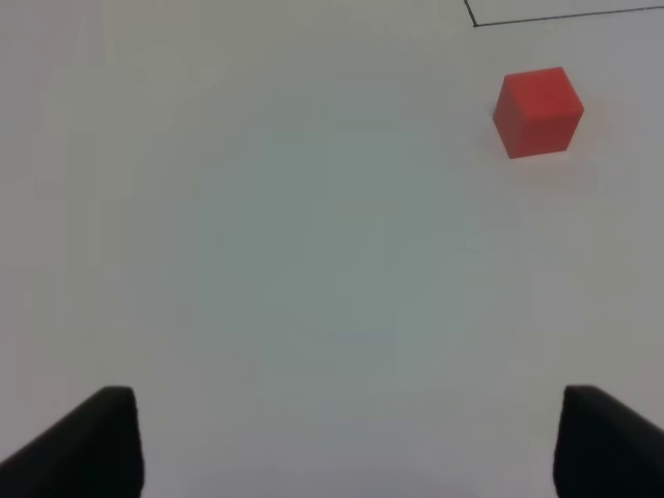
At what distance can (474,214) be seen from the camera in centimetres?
39.1

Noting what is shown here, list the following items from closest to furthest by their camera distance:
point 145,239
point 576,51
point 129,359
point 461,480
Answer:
point 461,480
point 129,359
point 145,239
point 576,51

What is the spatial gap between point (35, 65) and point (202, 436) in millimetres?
314

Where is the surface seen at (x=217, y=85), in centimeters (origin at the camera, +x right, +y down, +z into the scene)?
(-8.2, -11.6, 45.6)

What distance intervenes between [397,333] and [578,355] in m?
0.096

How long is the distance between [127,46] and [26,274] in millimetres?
200

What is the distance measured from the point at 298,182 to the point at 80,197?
138 millimetres

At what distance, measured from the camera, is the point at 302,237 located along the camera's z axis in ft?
1.260

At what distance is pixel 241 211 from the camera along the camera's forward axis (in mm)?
395

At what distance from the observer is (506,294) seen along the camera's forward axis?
1.182 feet

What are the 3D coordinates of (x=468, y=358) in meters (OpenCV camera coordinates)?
(0.074, 0.060, 0.339)

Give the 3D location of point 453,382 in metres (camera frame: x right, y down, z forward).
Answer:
(0.064, 0.071, 0.332)

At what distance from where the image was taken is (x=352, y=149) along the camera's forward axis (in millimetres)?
421

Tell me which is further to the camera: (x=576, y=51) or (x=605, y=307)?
(x=576, y=51)

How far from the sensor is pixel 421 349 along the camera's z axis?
1.124 ft

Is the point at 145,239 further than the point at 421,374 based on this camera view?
Yes

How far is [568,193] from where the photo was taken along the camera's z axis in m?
0.398

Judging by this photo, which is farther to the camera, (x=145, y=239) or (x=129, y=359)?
(x=145, y=239)

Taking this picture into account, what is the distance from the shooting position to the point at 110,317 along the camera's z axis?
35.6cm

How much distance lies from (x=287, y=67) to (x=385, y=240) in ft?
0.541

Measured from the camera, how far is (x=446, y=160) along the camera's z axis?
0.415 meters

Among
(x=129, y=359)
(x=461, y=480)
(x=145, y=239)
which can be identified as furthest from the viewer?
(x=145, y=239)

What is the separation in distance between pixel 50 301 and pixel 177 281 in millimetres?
72
